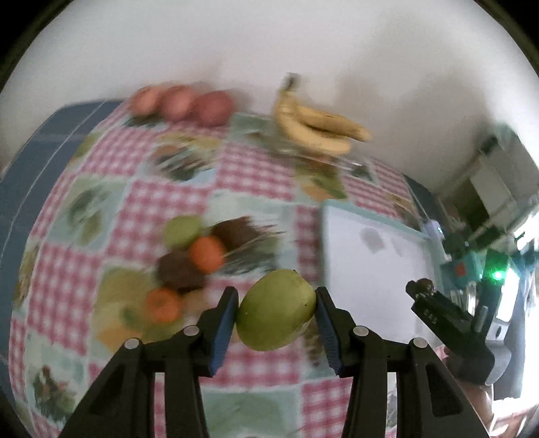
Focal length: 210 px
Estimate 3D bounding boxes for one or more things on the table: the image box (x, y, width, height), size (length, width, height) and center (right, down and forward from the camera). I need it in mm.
- orange fruit: [144, 288, 39, 35], [39, 36, 30], [-106, 86, 171] mm
- orange fruit: [188, 236, 38, 38], [37, 35, 32], [-68, 41, 214] mm

